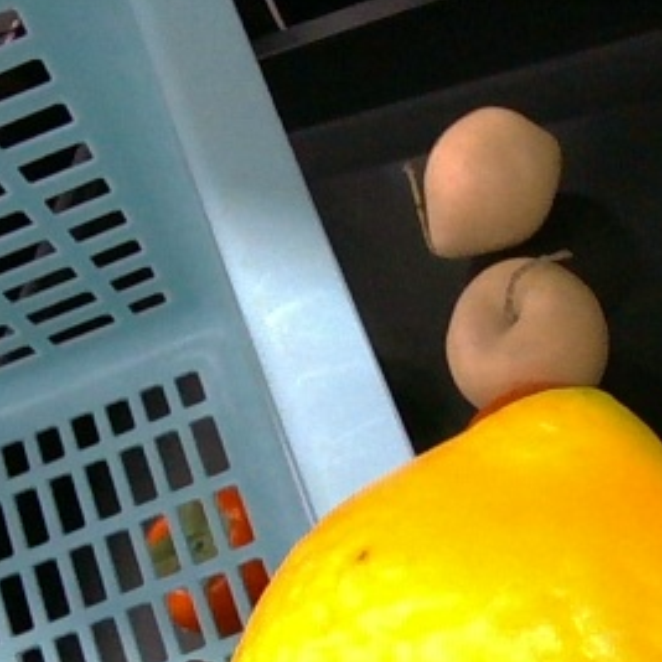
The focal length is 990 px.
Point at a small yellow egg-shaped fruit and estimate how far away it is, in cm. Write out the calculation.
Position in the image: (494, 167)
Edge pixels: (493, 107), (493, 251)
Size in pixels = 251 - 107 = 144 px
True size ≈ 7.7 cm
Depth = focal length * true size / size in pixels = 990 * 7.7 / 144 = 52.9 cm
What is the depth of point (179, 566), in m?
0.35
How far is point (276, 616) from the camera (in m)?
0.08
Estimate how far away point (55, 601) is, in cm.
35.9
